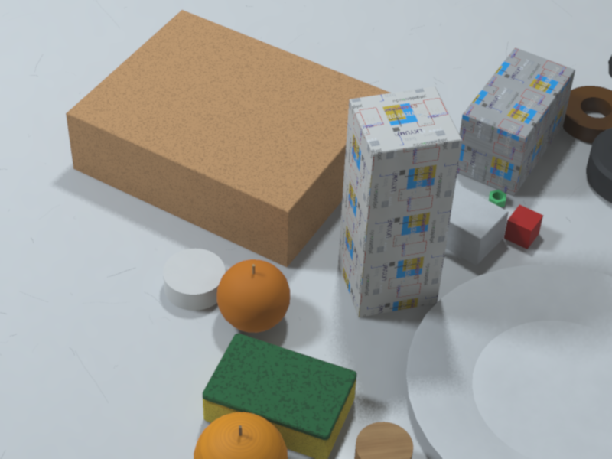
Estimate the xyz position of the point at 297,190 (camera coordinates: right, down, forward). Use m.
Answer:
(-0.008, -0.034, 1.161)

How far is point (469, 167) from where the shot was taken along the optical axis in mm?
1274

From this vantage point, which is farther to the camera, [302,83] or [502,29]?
[502,29]

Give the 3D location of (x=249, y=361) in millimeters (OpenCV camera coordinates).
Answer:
(-47, 109, 1074)

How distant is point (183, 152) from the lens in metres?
1.191

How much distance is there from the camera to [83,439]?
105.9 centimetres

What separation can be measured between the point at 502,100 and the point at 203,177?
30.2cm

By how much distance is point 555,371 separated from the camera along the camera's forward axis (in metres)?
1.116

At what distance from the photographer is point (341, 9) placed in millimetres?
1470

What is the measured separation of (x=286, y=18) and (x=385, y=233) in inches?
17.75

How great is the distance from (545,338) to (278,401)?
0.254 meters

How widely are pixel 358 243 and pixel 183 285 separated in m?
0.162

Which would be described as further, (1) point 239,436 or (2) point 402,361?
(2) point 402,361

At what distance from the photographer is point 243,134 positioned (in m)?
1.211

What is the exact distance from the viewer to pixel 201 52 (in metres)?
1.293

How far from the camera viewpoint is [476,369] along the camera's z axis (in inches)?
43.91

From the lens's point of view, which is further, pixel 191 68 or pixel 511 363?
pixel 191 68
